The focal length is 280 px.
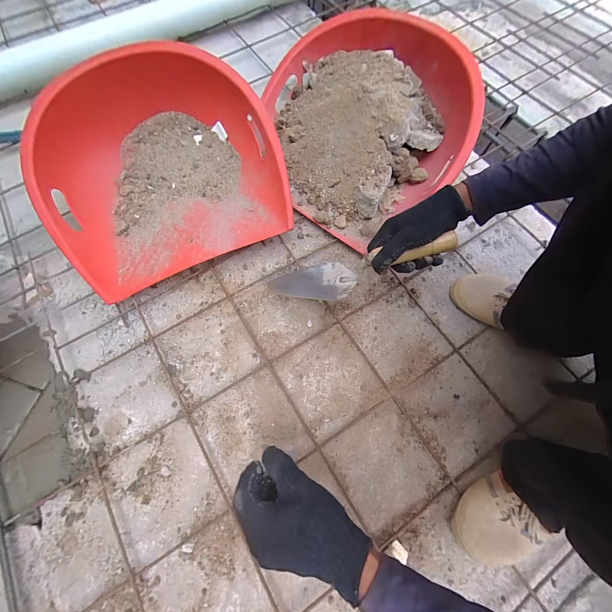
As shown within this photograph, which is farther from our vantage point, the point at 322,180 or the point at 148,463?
the point at 322,180

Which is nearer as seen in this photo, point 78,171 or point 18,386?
point 18,386

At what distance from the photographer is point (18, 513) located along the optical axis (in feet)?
1.387

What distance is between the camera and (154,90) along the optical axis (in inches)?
21.93

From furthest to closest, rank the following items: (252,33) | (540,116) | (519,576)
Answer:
1. (252,33)
2. (540,116)
3. (519,576)

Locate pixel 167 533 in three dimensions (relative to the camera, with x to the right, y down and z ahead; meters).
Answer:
(-0.207, 0.342, 0.413)

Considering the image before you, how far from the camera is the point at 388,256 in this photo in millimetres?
402

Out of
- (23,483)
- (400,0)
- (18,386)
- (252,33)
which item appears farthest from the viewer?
(400,0)

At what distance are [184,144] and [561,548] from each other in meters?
0.982

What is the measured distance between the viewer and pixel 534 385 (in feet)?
1.608

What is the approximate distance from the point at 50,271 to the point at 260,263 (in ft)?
1.540

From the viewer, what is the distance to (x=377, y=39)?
578 millimetres

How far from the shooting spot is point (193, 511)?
0.423m

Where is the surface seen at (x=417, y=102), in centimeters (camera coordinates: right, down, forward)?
(23.6, -43.1, 58.3)

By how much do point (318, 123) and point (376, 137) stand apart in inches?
5.00

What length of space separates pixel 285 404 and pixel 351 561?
257 mm

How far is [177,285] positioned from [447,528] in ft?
2.038

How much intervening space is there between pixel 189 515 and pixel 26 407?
35.6cm

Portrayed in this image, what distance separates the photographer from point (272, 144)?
21.52 inches

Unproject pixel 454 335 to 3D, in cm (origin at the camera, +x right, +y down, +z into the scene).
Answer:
(28.1, 5.6, 52.1)

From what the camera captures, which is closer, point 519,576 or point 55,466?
point 519,576

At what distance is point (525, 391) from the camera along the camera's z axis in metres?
0.489

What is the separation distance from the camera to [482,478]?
0.421 m
